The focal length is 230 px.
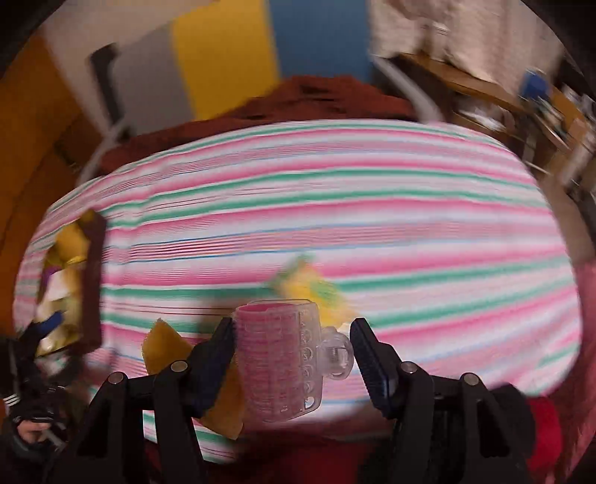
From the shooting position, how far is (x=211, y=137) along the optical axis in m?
0.41

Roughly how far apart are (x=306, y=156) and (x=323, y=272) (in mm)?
203

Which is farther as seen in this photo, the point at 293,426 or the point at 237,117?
the point at 237,117

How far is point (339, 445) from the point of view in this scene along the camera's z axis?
180mm

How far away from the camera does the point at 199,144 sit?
413mm

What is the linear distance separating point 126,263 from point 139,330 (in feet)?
0.42

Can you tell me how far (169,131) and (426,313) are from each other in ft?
2.26

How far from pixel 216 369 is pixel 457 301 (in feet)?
0.89

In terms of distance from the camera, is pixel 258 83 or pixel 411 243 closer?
pixel 411 243

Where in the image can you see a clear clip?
(283, 357)

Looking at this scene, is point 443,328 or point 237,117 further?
point 237,117

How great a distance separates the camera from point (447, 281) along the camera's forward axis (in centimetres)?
23.6

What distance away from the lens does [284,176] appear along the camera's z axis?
0.33 meters

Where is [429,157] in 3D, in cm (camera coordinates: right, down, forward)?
(24.0, -18.2, 31.9)

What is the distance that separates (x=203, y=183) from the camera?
357mm

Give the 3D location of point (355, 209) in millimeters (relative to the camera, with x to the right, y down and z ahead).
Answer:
(85, -70, 294)

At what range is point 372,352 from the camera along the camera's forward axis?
8.5 cm

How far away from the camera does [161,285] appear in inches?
11.37
